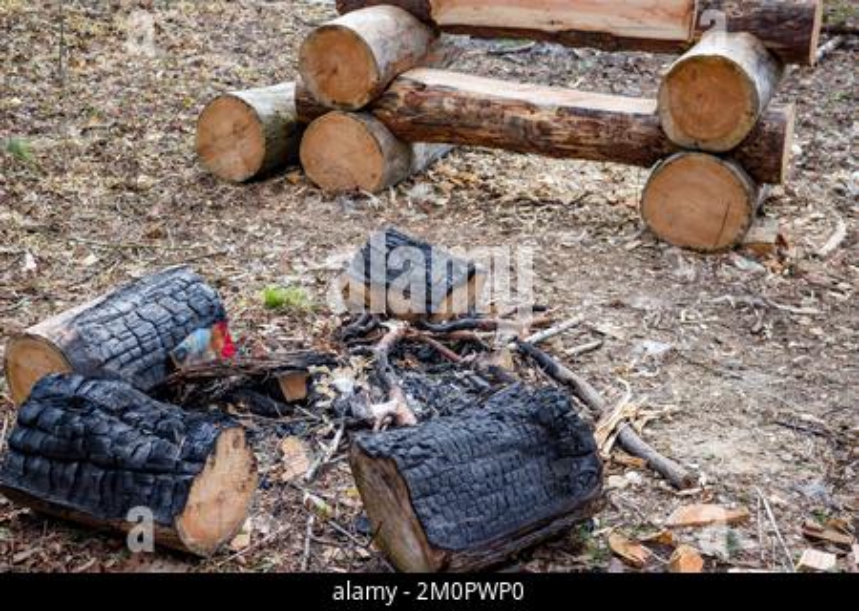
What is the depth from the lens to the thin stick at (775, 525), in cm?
388.9
